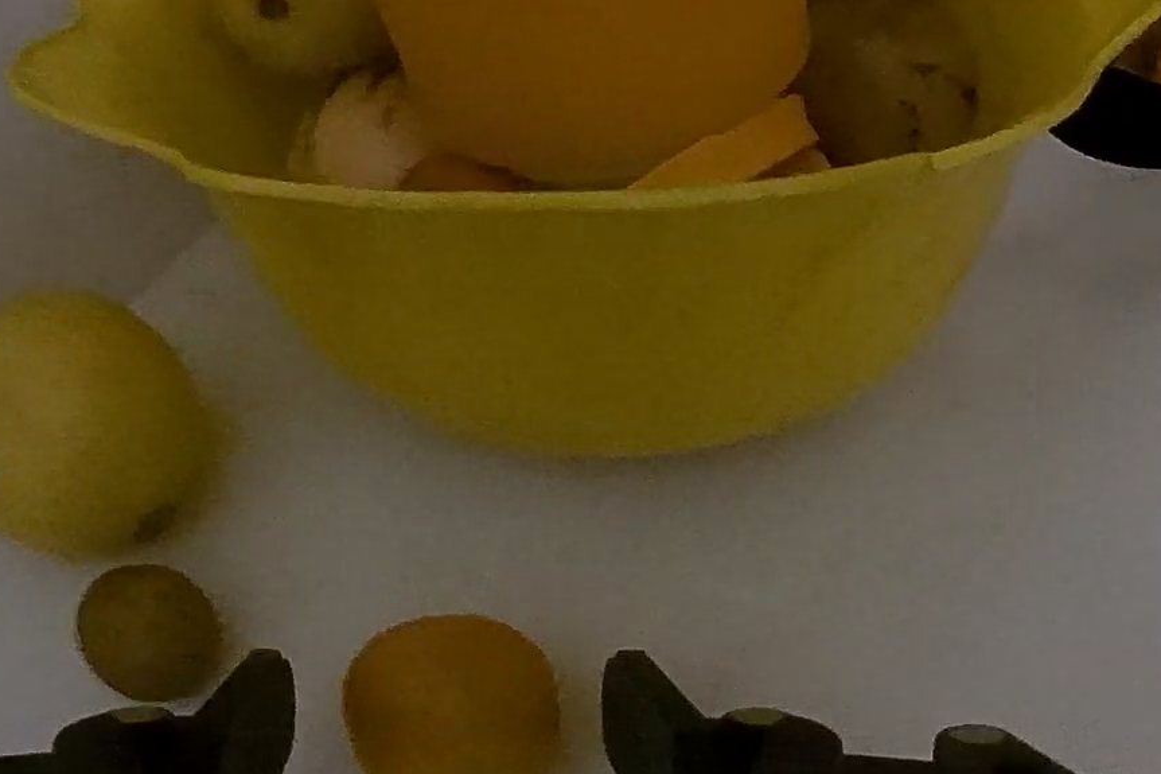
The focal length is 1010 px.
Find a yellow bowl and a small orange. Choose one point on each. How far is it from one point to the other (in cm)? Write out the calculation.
Yellow bowl: at (534, 322), depth ≈ 14.4 cm
Small orange: at (451, 704), depth ≈ 15.2 cm
Gap in the image plane ≈ 5.9 cm
Depth gap = 15.2 - 14.4 = 0.8 cm
Total distance = √(gap in the image plane² + depth gap²) = √(5.9² + 0.8²) = 6.0 cm
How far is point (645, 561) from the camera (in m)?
0.19
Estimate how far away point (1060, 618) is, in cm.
16.5
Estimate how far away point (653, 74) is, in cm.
15.3
